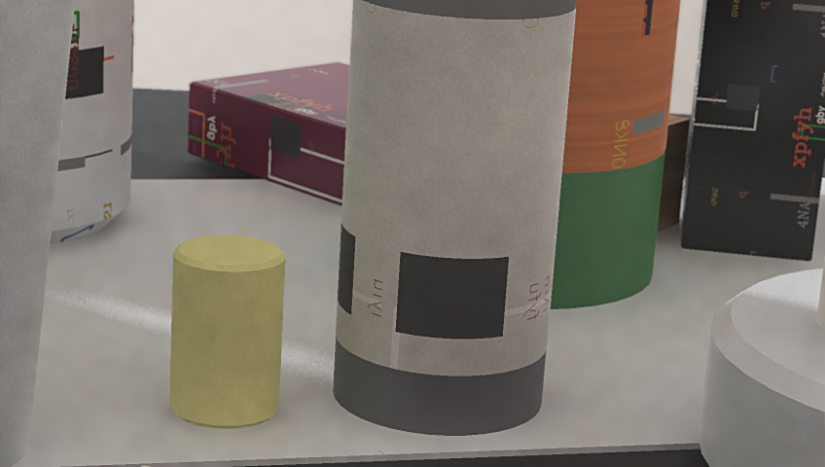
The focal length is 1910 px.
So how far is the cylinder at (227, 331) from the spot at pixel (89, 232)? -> About 6.2 in apart.
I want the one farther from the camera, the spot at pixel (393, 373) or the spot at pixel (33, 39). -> The farther one is the spot at pixel (393, 373).
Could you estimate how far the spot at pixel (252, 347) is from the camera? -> Somewhere near 17.2 in.
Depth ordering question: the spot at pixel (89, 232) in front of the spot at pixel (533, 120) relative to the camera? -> No
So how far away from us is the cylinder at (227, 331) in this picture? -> About 17.1 in.
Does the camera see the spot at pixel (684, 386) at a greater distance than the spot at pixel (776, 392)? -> Yes
